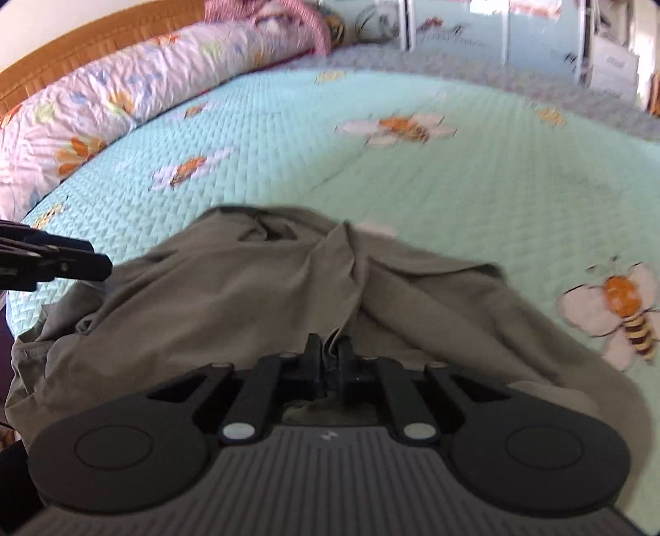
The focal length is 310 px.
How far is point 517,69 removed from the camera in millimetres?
878

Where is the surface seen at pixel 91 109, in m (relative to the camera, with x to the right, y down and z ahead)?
(-0.651, -0.432, 0.557)

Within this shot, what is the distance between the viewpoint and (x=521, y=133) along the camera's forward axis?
408mm

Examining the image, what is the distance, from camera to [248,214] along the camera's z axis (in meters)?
0.23

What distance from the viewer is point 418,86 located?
61.7 cm

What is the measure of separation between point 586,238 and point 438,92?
503 millimetres

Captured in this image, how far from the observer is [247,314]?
159 millimetres

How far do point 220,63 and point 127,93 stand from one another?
1.131 feet

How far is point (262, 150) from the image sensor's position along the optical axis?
425mm

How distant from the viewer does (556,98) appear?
24.40 inches

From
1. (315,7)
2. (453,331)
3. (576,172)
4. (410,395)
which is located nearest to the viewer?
(410,395)

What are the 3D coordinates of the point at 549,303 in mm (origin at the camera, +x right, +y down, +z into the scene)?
(165, 27, 190)

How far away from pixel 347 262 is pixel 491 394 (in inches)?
5.20

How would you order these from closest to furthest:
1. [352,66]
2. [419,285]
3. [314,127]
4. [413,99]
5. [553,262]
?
[419,285] < [553,262] < [314,127] < [413,99] < [352,66]

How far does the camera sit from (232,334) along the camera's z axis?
15.4cm

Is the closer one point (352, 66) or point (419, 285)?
point (419, 285)

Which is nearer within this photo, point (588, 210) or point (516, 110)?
point (588, 210)

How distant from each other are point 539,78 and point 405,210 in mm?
1096

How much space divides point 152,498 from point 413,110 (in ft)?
1.92

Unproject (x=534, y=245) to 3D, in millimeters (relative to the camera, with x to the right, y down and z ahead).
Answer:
(181, -20, 232)

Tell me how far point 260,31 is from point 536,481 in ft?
4.30

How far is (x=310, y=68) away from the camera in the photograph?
0.92 m

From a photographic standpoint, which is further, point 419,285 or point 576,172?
point 576,172
